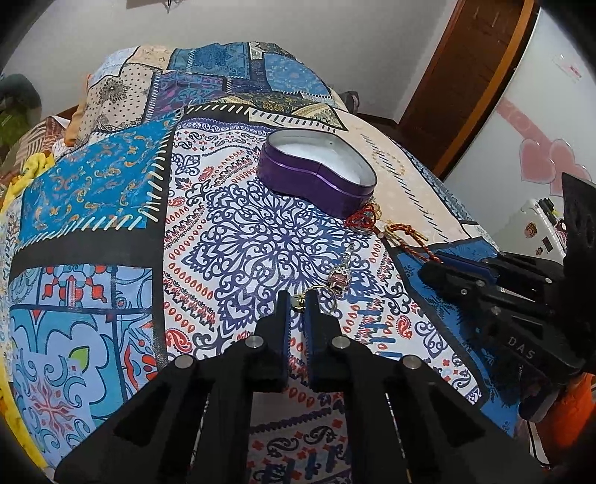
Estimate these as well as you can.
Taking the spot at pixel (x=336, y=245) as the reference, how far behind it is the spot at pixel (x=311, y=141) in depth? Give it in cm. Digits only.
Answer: 4.6
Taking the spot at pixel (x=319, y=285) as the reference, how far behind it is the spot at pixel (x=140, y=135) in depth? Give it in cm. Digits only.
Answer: 6.0
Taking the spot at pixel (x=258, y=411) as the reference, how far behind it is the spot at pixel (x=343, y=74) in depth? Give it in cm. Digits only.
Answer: 132.7
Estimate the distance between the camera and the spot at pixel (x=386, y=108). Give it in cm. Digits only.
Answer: 183.0
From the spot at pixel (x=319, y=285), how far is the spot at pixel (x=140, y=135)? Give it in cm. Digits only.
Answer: 25.7
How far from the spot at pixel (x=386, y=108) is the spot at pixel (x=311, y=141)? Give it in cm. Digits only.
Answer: 217.1
